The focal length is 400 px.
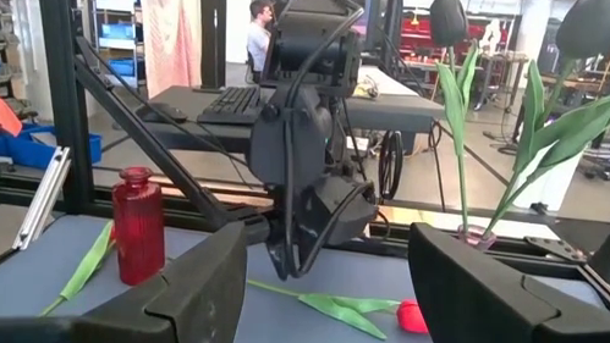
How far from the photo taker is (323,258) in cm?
54.7

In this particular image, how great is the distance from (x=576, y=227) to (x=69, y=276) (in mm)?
3059

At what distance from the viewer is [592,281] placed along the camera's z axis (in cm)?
52.7

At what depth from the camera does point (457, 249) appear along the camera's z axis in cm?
8.8

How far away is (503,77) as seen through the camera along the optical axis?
4462 mm

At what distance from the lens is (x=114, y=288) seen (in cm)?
44.3

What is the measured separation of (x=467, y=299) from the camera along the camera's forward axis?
7.7 cm

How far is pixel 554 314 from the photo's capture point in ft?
0.20

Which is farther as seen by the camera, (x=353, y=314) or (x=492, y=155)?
(x=492, y=155)

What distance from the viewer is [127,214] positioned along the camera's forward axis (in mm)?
419

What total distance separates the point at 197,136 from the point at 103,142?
3.06 metres

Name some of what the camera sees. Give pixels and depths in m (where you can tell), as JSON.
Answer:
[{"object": "person", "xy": [260, 27]}, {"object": "red vase", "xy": [138, 226], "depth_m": 0.426}]

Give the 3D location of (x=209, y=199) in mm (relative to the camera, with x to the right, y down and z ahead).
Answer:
(-140, 42, 577)

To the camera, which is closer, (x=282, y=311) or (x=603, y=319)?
(x=603, y=319)

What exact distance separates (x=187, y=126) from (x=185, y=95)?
32.0 centimetres

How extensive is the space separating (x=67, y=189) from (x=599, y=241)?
2950mm

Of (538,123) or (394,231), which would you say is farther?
(394,231)

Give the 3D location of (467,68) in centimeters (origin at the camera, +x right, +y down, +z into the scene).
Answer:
(15.4, -9.7, 37.8)
